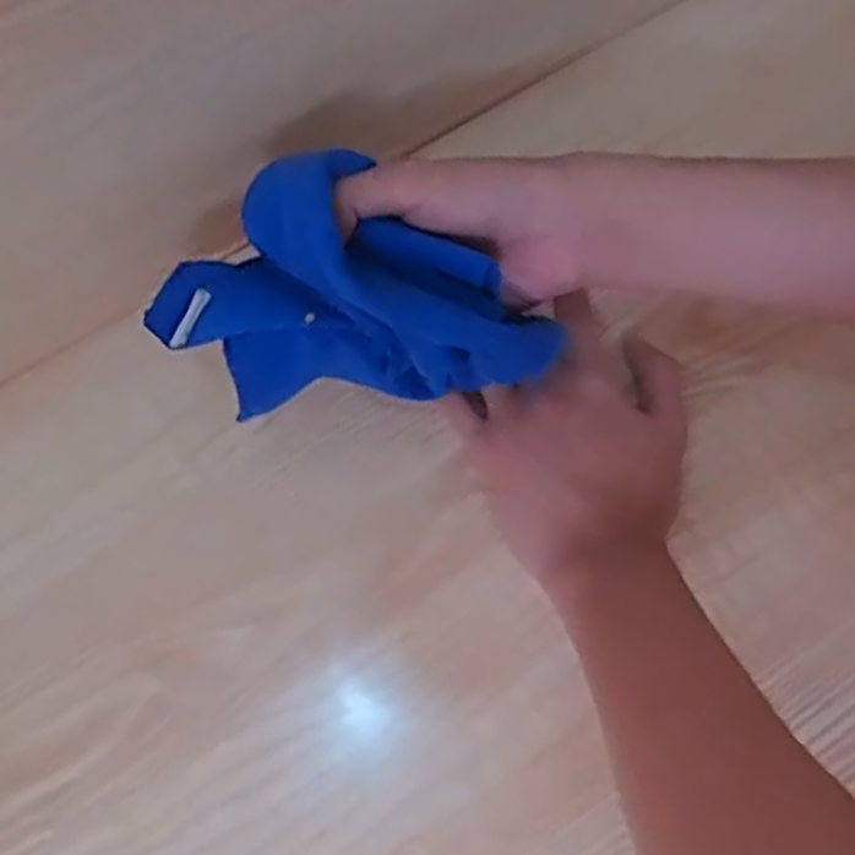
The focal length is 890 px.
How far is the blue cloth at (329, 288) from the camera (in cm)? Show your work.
Endpoints: (278, 159), (531, 380)
Physical size ≈ 13.8 cm
Size in the image = √((531 − 278)² + (380 − 159)²) = 336 px
Depth = focal length × physical size / size in the image = 890 × 13.8 / 336 = 36.6 cm
